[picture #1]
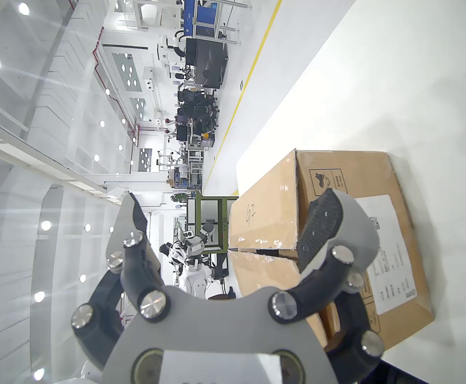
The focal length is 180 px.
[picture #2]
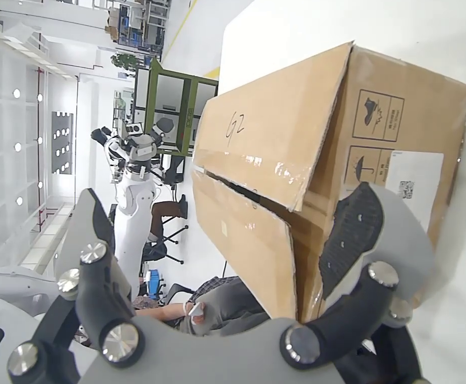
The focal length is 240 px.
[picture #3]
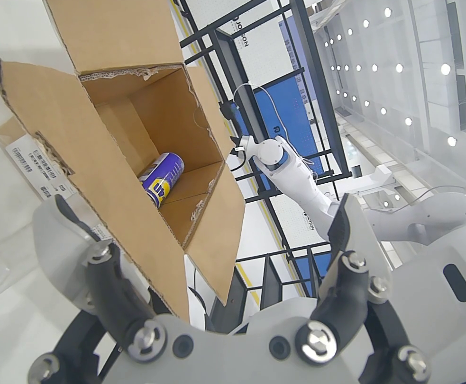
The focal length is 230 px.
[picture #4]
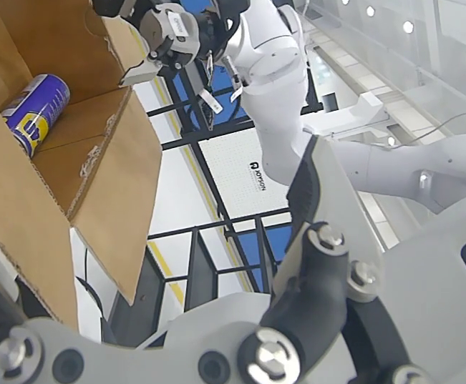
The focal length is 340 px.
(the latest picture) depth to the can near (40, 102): 1.3 feet.
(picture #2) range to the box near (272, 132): 0.7 feet.
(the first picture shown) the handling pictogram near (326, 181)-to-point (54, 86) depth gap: 10.9 feet.
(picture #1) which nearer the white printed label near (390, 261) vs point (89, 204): The white printed label near (390, 261).
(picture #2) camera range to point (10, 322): 1.3 feet.
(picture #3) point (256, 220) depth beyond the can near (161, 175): 9.4 feet.
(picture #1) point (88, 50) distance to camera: 13.7 feet.
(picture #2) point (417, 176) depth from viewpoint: 0.7 feet.
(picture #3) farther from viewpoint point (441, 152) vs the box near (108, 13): Point (441, 152).
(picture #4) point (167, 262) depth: 8.5 feet.
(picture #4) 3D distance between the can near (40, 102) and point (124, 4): 0.6 feet.
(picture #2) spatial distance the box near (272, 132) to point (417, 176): 0.4 feet.
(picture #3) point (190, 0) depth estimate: 8.5 feet.
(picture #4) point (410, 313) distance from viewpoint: 1.5 feet.
